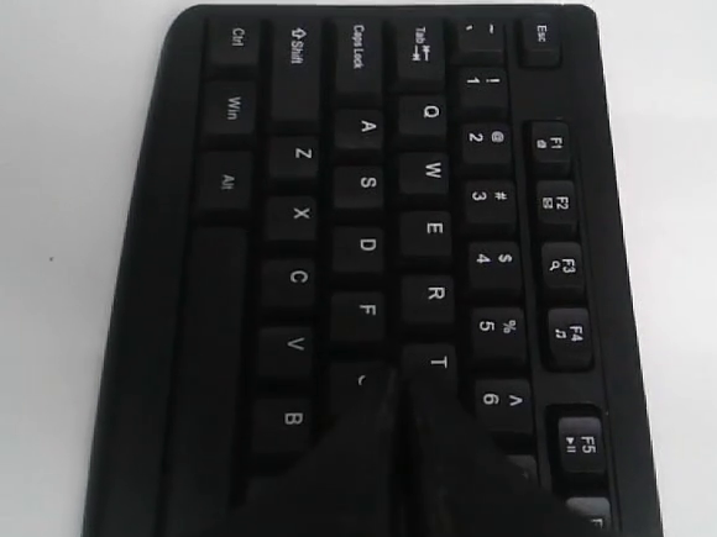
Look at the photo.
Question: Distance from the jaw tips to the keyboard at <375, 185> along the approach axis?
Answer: 7.3 cm.

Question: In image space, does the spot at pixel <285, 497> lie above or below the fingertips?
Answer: Below.

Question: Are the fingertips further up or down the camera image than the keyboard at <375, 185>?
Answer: Down.

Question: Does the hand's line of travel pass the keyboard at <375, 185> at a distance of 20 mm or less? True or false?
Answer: false

